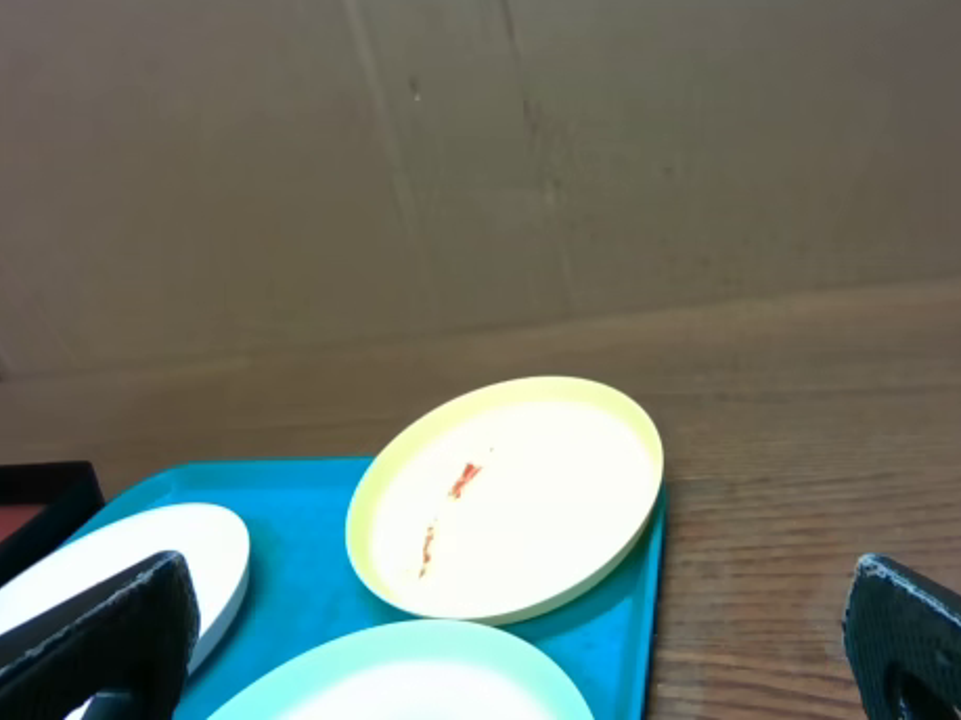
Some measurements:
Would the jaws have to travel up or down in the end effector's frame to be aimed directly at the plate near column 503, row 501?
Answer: It's down in the gripper's frame.
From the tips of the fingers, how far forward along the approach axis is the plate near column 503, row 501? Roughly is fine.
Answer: Close to 10in.
